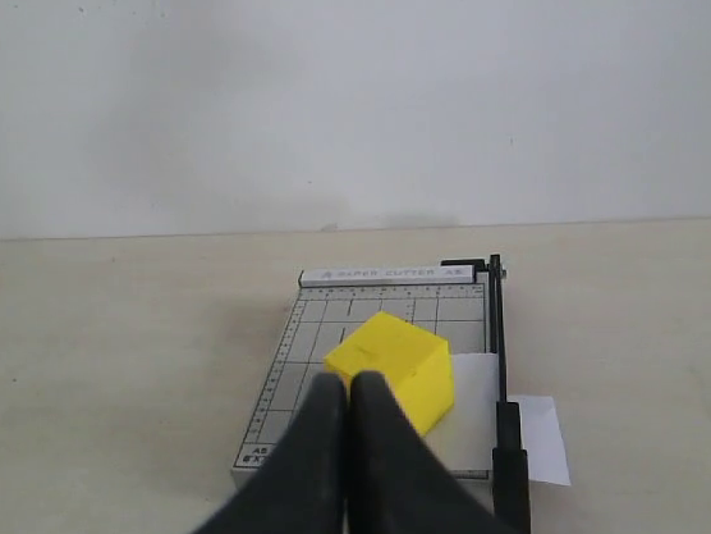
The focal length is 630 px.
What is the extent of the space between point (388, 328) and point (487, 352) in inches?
3.82

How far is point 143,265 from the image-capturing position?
29.68 inches

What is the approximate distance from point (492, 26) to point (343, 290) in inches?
11.05

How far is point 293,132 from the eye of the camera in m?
0.687

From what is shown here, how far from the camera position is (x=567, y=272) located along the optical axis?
620mm

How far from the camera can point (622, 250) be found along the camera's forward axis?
0.634 meters

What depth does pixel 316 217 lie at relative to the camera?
75.0 cm

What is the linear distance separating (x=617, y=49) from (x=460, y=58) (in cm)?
13.9

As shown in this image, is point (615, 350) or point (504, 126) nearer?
point (615, 350)

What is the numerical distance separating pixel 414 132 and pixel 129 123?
1.077 ft

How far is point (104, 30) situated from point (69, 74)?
7.6cm

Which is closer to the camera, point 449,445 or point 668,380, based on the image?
point 449,445

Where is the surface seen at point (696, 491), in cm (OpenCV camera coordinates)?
(21.8, 14.3, 41.8)

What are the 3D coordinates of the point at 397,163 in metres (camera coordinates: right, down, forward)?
(0.045, -0.113, 0.686)

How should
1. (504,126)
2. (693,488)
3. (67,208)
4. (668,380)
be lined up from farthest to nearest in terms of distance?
(67,208) → (504,126) → (668,380) → (693,488)

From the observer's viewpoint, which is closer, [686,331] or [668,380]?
[668,380]

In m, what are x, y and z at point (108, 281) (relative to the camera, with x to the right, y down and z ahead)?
(-0.289, 0.016, 0.739)

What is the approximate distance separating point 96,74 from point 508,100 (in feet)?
1.457

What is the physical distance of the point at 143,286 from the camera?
0.717 meters

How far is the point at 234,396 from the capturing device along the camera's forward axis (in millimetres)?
551

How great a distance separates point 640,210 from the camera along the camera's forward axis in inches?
26.31

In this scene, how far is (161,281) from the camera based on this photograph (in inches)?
28.40

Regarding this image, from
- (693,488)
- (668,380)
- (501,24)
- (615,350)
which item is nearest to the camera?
(693,488)
